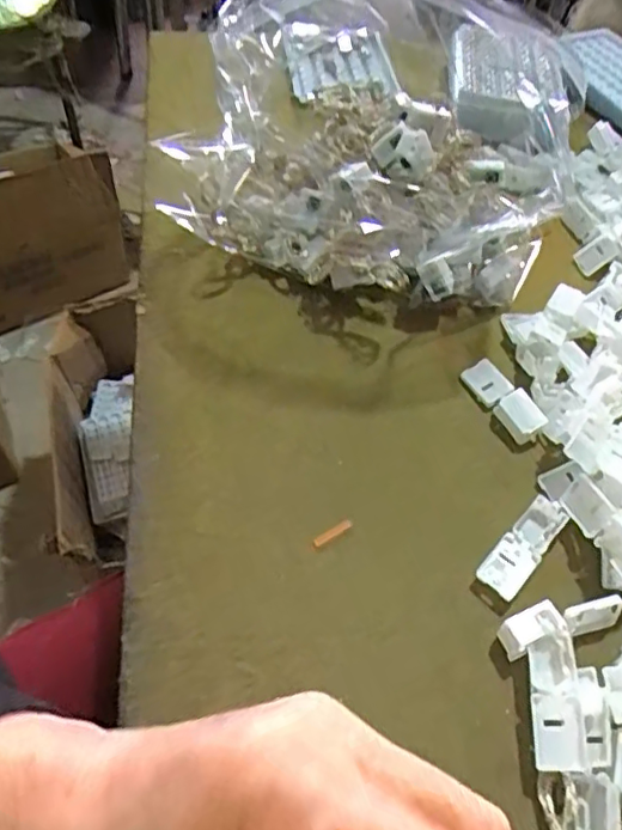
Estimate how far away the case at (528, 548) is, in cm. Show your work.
Edges: (558, 502), (491, 590)
Physical size ≈ 5.3 cm
Apparent size = √((558 − 491)² + (590 − 502)²) = 111 px
Focal length ≈ 680 px
Depth = focal length × physical size ÷ apparent size = 680 × 5.3 ÷ 111 = 32.5 cm
